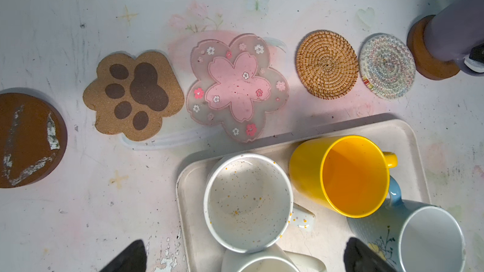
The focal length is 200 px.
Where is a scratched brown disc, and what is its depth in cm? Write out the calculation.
Pixel: (13, 128)
Opposite edges: (14, 93), (14, 187)
Span in pixels = 187 − 93 = 94 px
Physical span ≈ 10.8 cm
Depth = focal length × physical span ÷ span in pixels = 200 × 10.8 ÷ 94 = 23.0 cm
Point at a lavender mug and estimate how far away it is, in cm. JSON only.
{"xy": [478, 12], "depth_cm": 27.3}
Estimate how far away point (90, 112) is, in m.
0.271
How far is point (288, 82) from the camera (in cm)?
31.9
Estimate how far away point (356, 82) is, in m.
0.337
